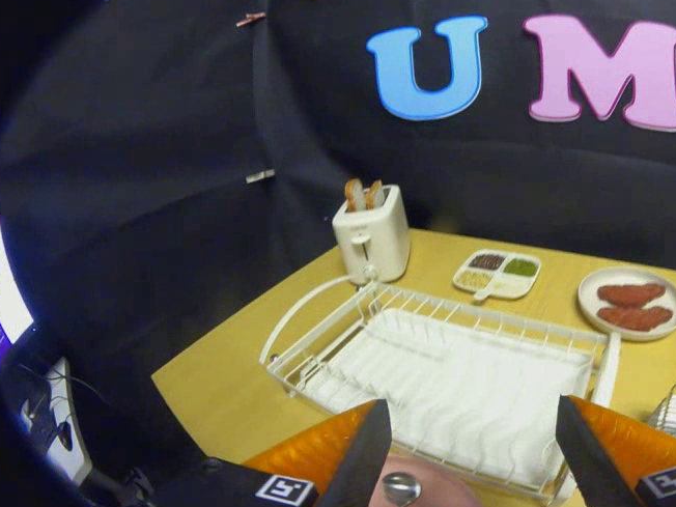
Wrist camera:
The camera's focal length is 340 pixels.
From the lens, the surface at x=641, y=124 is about 40.9 cm away.
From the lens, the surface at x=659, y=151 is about 40.3 cm away.
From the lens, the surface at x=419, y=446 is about 31.7 cm away.
